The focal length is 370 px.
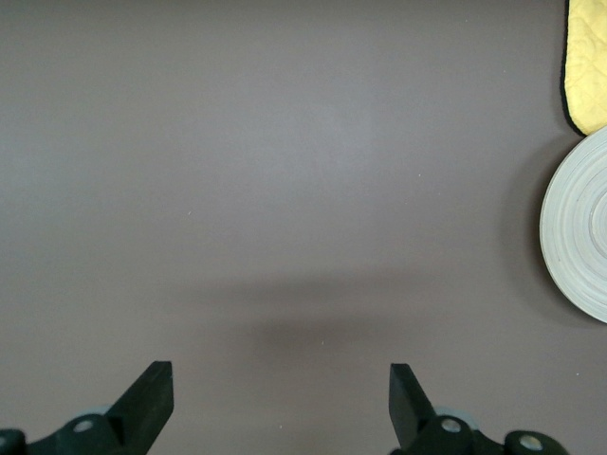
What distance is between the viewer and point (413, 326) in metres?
0.548

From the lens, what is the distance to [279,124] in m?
0.529

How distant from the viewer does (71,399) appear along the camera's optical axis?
0.572 metres

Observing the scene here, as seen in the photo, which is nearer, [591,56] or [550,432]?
[591,56]

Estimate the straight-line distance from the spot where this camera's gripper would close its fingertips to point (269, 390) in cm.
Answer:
43.8

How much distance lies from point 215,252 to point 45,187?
27.4 cm

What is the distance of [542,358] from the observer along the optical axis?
1.798ft

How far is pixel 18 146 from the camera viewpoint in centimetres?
54.2

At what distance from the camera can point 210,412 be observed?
0.567 metres

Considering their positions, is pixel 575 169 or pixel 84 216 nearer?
pixel 575 169

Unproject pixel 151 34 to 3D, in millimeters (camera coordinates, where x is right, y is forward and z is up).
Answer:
(-223, 523, 283)

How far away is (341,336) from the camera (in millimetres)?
551

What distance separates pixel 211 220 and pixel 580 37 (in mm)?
571

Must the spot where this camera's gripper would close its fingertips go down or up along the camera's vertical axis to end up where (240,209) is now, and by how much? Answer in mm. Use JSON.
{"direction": "up", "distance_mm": 94}

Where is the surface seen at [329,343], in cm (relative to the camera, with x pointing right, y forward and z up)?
(3.5, 55.2, -16.8)

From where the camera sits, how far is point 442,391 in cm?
55.6

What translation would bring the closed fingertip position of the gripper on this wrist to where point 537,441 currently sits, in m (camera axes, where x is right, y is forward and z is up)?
(0.070, -0.070, 0.008)

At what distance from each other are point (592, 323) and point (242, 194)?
55.3 centimetres

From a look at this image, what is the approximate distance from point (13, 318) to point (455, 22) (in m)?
0.791

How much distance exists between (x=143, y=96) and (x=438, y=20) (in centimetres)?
43.4

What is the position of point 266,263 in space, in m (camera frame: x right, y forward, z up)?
(-0.058, 0.544, -0.046)

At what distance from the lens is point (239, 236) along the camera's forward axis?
542mm

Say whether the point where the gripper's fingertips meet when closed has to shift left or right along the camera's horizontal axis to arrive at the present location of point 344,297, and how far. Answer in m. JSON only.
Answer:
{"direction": "right", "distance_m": 0.067}

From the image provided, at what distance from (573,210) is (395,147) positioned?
10.28 inches
